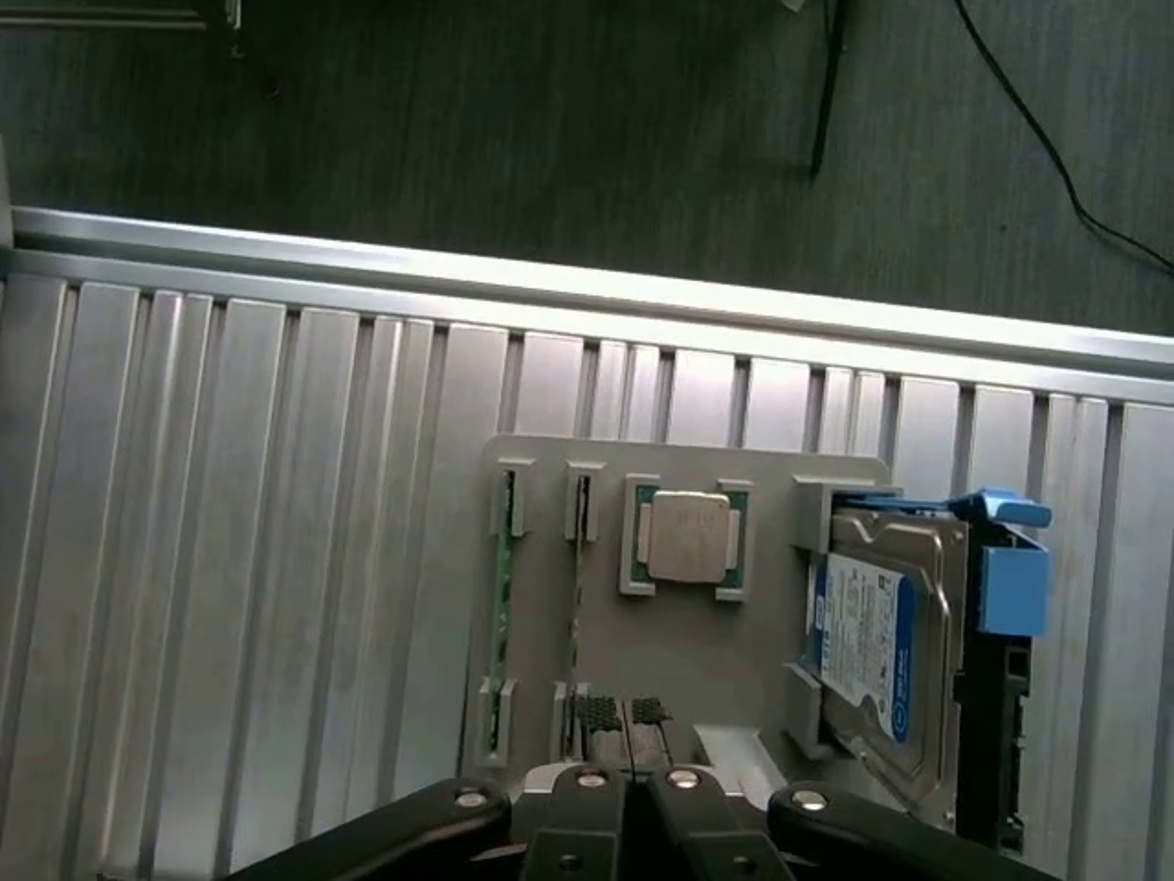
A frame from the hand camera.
From the viewpoint of this photo, the square silver processor at <686, 522> is 35 centimetres away.
For the square silver processor at <686, 522>, the width is 4 centimetres.
